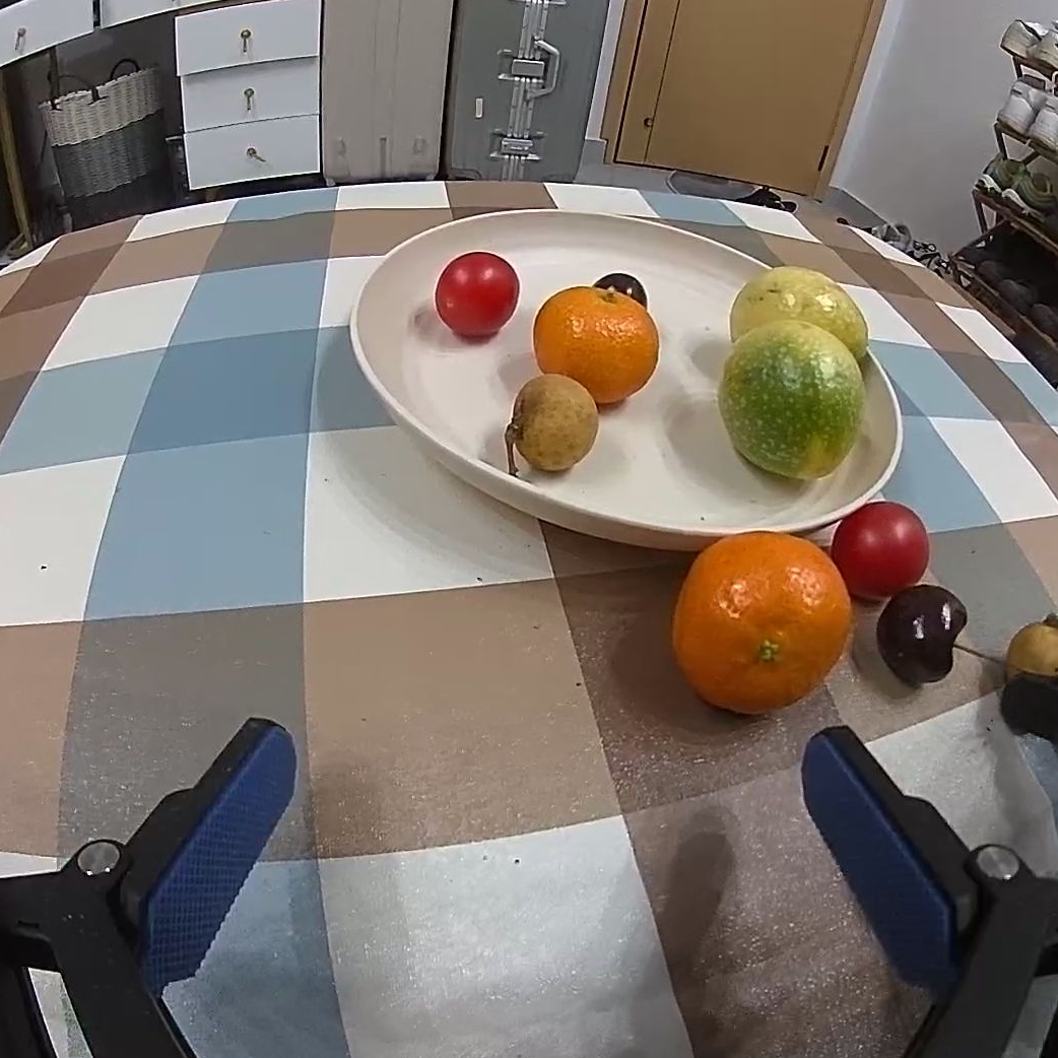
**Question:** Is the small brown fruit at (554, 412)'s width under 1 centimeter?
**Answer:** No

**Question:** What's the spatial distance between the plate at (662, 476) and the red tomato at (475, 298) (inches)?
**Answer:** 4 inches

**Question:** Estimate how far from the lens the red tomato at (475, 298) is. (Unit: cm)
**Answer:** 21 centimeters

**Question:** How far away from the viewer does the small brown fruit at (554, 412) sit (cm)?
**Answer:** 17 centimeters

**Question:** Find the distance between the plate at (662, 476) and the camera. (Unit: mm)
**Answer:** 191 millimeters

